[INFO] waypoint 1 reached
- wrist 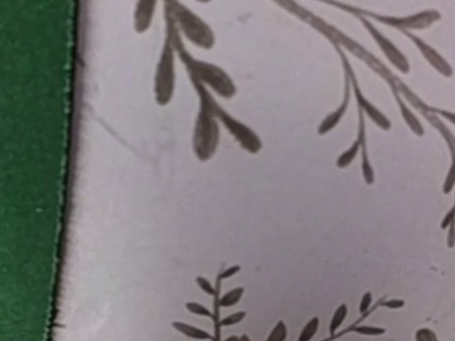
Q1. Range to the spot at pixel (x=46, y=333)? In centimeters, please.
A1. 7.8

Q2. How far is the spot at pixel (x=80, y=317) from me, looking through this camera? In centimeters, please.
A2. 8.0

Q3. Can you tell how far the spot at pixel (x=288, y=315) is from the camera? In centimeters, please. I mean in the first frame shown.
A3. 7.8

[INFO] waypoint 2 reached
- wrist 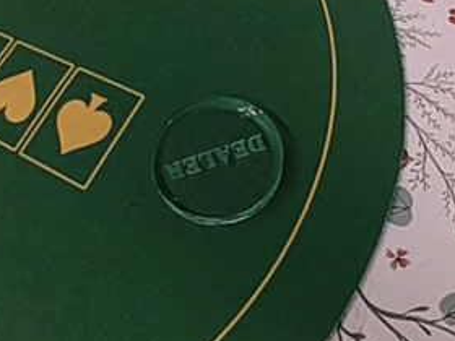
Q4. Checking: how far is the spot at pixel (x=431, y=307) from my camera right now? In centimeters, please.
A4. 22.6

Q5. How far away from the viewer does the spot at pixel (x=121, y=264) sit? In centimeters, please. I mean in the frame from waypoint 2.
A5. 24.0

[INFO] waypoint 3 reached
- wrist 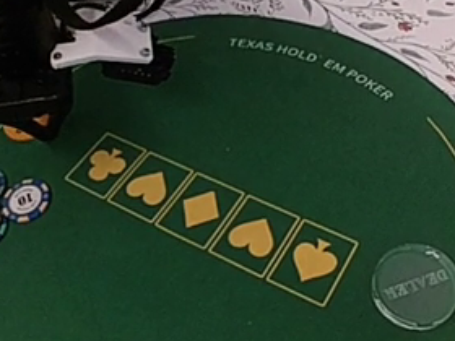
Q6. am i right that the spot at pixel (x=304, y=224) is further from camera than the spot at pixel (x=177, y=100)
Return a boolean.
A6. false

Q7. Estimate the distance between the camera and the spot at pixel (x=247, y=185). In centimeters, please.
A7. 41.1

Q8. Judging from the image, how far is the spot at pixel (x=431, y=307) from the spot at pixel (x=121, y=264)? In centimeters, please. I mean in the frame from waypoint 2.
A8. 13.8

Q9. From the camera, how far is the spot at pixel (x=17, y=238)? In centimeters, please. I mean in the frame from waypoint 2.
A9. 24.7

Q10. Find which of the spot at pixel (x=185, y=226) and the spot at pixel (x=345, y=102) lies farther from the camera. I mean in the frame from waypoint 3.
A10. spot at pixel (x=345, y=102)

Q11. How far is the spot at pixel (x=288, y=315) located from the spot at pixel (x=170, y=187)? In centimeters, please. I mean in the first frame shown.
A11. 2.6

